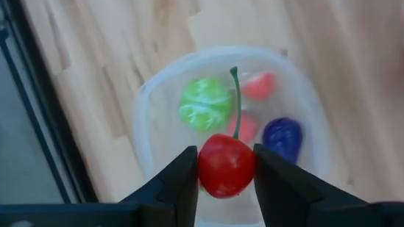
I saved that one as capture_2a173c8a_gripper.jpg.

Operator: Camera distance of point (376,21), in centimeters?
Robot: About 19.4 cm.
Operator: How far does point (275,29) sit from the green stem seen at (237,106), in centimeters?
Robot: About 8.1 cm.
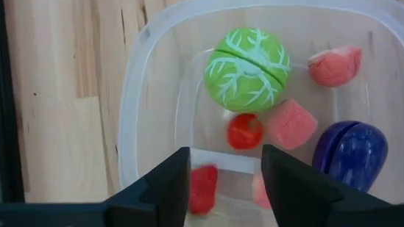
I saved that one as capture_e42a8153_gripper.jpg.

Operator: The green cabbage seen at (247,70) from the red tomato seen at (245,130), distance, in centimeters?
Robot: About 4.3 cm.
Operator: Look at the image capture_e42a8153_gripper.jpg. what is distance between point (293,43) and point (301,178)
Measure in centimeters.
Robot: About 12.4 cm.
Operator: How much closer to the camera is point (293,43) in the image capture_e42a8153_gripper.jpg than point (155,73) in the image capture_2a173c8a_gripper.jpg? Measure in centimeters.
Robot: 11.2 cm.
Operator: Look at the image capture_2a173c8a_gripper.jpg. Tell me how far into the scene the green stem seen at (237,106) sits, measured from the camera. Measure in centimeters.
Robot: About 23.0 cm.
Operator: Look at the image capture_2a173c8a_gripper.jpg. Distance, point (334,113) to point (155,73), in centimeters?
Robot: About 19.2 cm.
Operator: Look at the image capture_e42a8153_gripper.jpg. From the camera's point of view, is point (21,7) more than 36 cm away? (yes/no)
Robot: No.
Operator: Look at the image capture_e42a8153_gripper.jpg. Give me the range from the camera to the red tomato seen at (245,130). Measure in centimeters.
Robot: About 15.4 cm.
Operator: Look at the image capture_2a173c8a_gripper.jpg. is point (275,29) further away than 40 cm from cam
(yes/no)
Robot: No.
